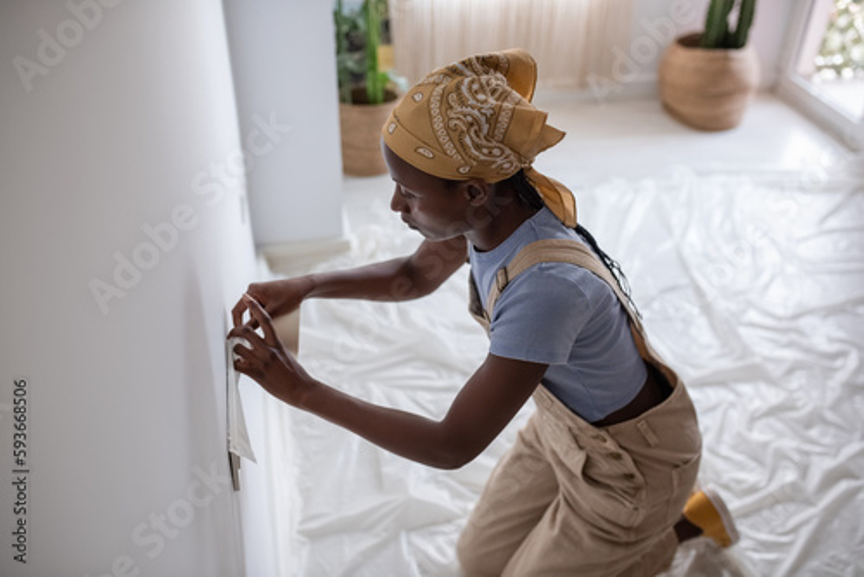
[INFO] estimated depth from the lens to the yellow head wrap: 1.82 m
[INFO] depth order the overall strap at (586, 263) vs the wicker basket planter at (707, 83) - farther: The wicker basket planter
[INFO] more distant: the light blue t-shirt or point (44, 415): The light blue t-shirt
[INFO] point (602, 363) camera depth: 2.02 m
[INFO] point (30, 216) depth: 1.24 m
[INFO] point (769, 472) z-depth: 2.74 m
